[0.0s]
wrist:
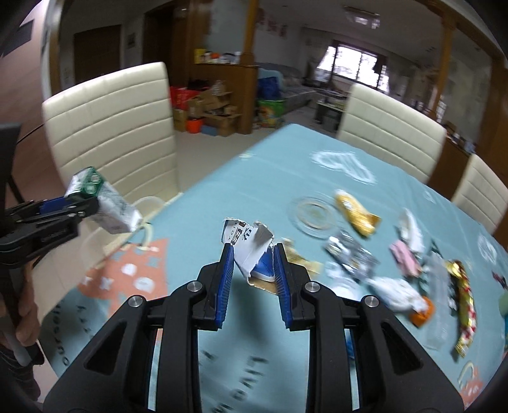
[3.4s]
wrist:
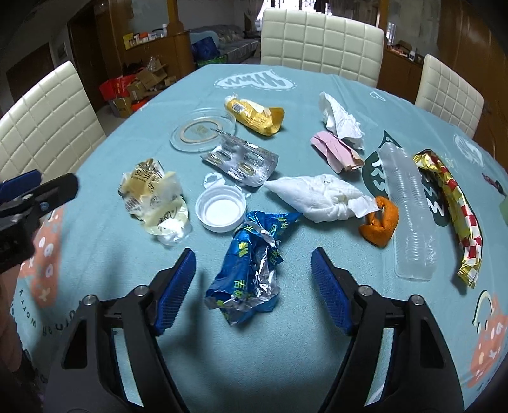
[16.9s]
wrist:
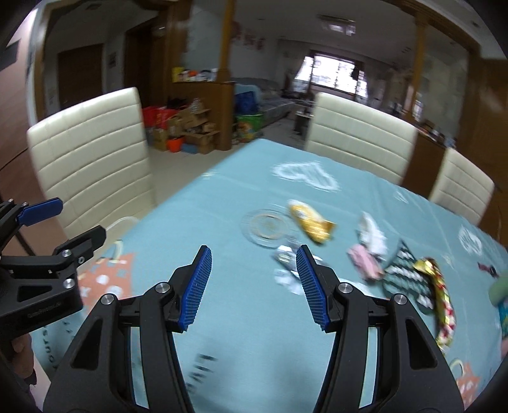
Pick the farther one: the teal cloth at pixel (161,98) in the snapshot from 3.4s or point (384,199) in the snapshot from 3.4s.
the teal cloth at pixel (161,98) in the snapshot from 3.4s
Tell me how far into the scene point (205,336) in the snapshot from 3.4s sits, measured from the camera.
4.0 inches
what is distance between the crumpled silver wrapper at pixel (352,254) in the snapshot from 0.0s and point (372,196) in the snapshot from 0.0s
6.8 inches
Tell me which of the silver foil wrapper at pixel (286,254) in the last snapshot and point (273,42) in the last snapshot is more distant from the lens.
point (273,42) in the last snapshot
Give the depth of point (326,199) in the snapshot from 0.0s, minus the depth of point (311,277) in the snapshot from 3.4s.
7.6 inches
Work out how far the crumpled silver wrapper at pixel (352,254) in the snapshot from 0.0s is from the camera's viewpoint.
9.1 inches
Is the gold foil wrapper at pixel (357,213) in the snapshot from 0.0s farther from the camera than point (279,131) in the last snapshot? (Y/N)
N
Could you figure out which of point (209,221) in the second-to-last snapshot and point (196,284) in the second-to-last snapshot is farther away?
point (209,221) in the second-to-last snapshot
